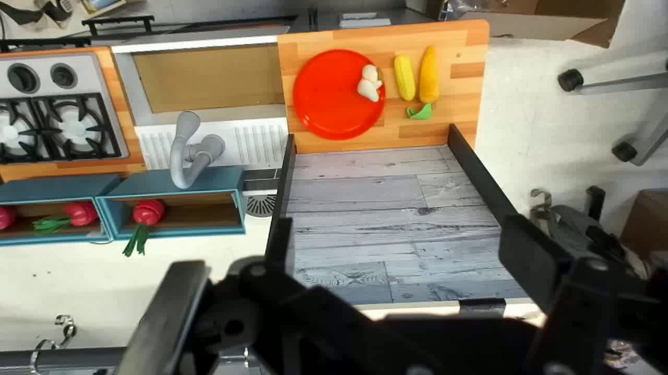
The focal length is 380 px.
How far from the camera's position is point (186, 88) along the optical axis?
2.816 feet

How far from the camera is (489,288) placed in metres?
0.446

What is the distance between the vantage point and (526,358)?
0.073 metres

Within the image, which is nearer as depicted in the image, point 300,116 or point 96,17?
point 300,116

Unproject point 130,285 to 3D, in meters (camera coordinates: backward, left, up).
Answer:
(-1.640, 0.868, -0.421)

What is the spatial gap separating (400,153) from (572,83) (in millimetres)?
804

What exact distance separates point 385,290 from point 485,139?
1.057 metres

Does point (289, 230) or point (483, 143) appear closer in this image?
point (289, 230)

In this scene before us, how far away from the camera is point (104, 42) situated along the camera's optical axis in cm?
75.9

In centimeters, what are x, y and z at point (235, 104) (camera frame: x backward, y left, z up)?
(-87.5, 22.5, 19.0)

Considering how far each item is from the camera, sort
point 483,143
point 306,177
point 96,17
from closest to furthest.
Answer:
point 306,177
point 96,17
point 483,143

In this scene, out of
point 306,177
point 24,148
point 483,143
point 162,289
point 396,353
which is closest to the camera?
point 396,353

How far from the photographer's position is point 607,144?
1356 millimetres

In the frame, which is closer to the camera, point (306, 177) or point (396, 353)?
point (396, 353)

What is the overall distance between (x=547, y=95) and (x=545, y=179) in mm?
330

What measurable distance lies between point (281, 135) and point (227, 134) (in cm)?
10.9

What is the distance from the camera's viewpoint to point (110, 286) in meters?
1.647

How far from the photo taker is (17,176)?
0.861 metres

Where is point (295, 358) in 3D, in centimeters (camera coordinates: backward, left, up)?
(-9.8, 1.0, -4.4)

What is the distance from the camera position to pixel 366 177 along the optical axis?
27.65 inches

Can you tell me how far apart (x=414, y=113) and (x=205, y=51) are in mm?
461

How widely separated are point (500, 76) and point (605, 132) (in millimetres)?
445

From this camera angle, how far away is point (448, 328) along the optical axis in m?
0.092
